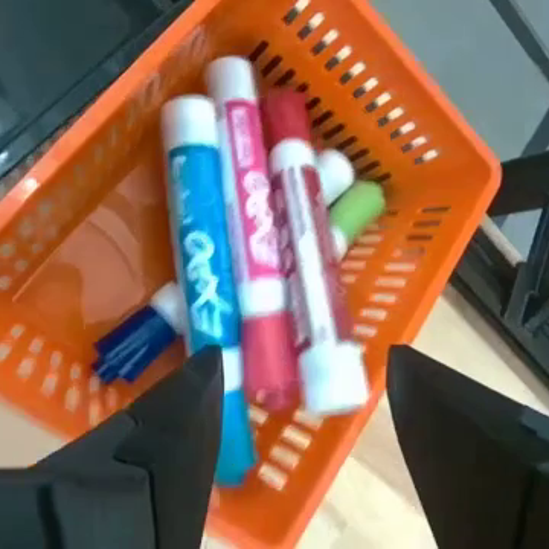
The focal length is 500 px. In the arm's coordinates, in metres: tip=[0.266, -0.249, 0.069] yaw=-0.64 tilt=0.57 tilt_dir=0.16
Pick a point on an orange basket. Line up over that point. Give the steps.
Orange basket: pixel (61, 261)
Where the gripper would land: (230, 342)
Gap right in the picture ≈ -0.048 m
Gap up in the picture ≈ 0.026 m
Picture right, in the arm's axes = (cos(yaw), sin(yaw)) = (cos(-0.64), sin(-0.64)) = (0.802, -0.597)
Picture up, in the arm's axes = (-sin(yaw), cos(yaw)) = (0.597, 0.802)
Move = gap right * picture right + gap up * picture up = -0.048 * (0.802, -0.597) + 0.026 * (0.597, 0.802) = (-0.023, 0.050) m
Target = tip + move = (0.266, -0.249) + (-0.023, 0.050) = (0.243, -0.199) m
Distance to move = sqrt((-0.023)^2 + 0.050^2) = 0.055 m
Lined up to begin with (within 0.02 m)? 0.055 >= 0.02, so no
